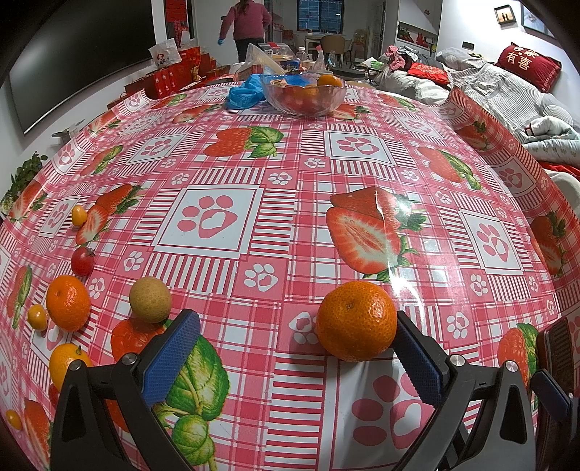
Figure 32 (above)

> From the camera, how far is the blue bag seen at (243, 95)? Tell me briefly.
270 mm or so.
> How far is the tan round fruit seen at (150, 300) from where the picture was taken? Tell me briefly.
Depth: 83 mm.
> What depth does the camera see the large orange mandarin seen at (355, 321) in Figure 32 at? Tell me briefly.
I'd say 74 mm.
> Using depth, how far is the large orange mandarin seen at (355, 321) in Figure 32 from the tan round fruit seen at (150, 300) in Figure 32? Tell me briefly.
Around 87 mm.
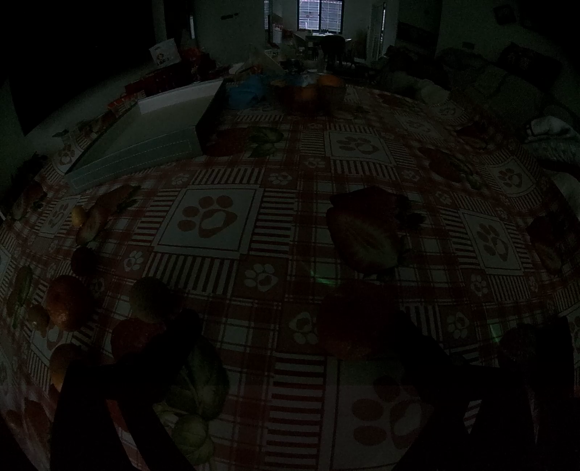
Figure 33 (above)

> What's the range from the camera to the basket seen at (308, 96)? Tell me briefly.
Depth: 274 mm.
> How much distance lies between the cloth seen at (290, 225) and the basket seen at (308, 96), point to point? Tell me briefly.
~227 mm
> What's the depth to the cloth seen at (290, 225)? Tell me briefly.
The depth is 161 mm.
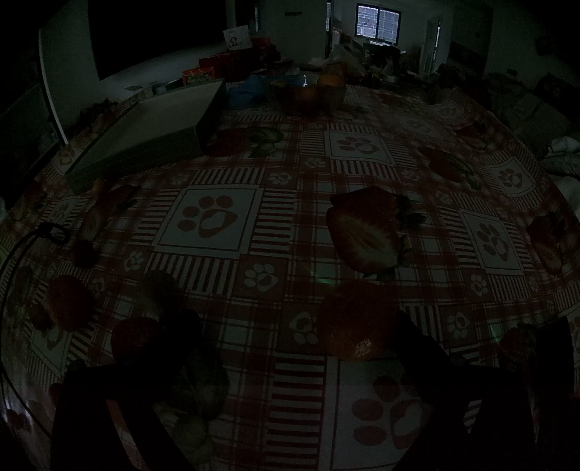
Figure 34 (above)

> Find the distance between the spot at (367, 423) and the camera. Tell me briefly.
Around 74 mm.
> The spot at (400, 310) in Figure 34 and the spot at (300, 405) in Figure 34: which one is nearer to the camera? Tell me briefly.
The spot at (300, 405) in Figure 34 is closer to the camera.
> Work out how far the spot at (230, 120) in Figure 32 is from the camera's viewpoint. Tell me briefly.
Close to 247 mm.
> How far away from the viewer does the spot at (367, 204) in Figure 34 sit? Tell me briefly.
It's roughly 158 mm from the lens.
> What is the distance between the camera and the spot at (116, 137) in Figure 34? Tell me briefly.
It's roughly 248 mm from the lens.
